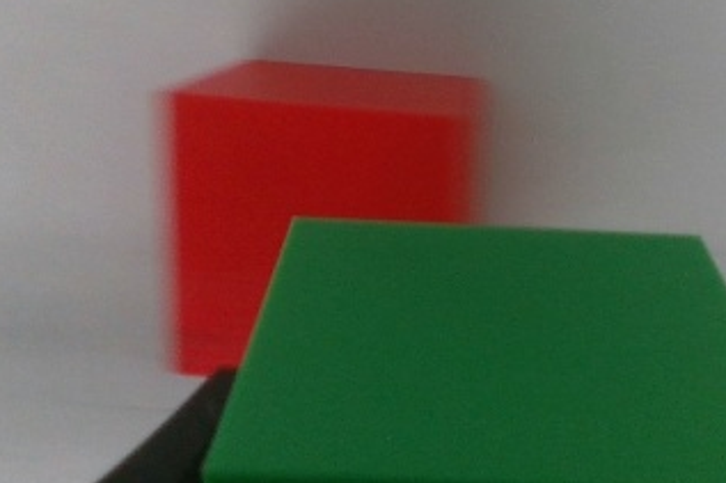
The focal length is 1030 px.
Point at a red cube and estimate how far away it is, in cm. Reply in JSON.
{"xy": [319, 140], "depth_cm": 17.1}
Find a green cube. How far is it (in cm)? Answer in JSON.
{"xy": [511, 420], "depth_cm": 9.1}
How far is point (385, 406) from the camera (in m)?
0.092
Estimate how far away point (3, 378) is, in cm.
23.6
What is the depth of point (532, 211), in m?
0.216
